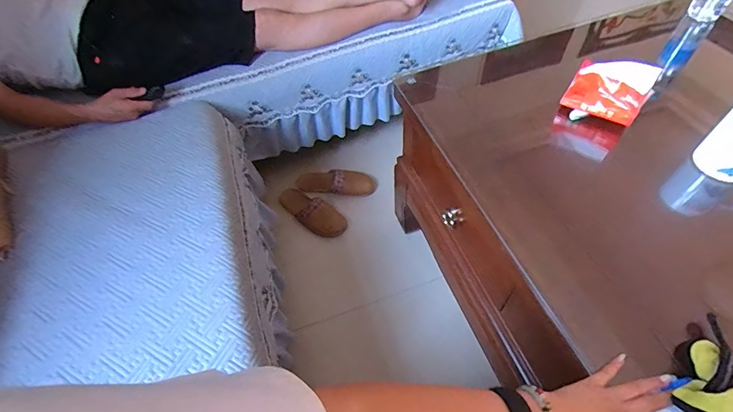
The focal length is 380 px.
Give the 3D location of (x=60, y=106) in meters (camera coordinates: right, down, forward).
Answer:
(-0.766, -0.250, 0.945)

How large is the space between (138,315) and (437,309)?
0.734 metres

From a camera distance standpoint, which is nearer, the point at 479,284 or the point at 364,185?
the point at 479,284

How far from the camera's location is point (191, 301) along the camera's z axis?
656 millimetres

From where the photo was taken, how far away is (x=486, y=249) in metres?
0.746

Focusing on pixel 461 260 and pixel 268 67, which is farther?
pixel 268 67

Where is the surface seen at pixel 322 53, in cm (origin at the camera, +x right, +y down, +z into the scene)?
(-12.8, -44.1, 108.8)

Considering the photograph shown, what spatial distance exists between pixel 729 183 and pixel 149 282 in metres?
0.994

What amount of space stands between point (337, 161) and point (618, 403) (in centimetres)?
112.9

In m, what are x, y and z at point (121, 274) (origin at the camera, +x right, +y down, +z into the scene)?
(-0.456, 0.127, 0.702)

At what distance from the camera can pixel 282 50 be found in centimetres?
107.5

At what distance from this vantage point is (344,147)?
137.3cm

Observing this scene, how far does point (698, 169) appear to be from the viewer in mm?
621

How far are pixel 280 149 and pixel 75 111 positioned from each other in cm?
56.2

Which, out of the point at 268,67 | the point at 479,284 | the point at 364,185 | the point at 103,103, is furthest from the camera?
the point at 364,185

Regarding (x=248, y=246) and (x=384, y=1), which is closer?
(x=248, y=246)

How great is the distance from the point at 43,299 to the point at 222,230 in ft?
1.064

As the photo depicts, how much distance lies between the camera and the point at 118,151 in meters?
0.884

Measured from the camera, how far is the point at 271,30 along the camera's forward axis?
1.049m

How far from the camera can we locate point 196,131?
2.992ft

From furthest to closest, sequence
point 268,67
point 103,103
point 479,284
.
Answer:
point 268,67
point 103,103
point 479,284

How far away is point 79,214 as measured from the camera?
78.4cm

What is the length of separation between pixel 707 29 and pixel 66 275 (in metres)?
1.440
